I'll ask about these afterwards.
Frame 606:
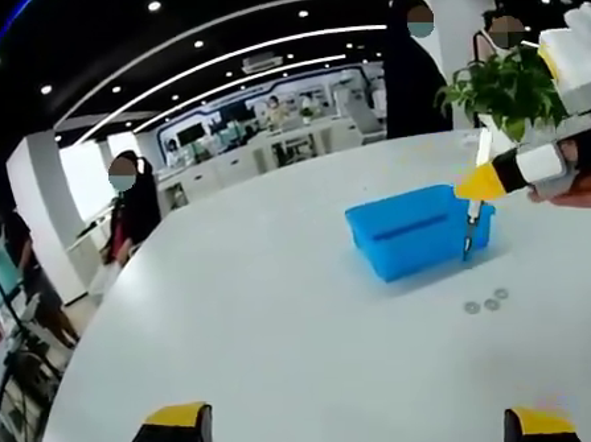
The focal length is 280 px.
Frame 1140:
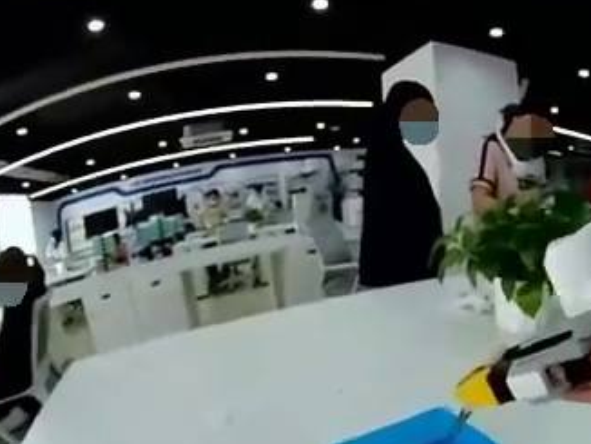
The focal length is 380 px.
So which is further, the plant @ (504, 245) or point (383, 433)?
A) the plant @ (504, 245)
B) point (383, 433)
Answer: A
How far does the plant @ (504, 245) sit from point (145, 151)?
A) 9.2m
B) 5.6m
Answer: B
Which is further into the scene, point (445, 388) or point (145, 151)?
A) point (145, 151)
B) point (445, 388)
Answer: A
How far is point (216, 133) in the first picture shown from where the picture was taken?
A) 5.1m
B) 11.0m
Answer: A
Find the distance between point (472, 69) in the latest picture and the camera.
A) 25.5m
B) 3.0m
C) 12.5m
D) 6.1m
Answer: B
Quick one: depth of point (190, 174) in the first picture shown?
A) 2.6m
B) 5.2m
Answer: A
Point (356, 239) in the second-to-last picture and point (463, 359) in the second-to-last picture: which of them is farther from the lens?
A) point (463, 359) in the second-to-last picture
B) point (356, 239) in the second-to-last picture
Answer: B
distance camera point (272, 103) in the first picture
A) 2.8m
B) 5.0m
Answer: B
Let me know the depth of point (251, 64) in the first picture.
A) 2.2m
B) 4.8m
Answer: B
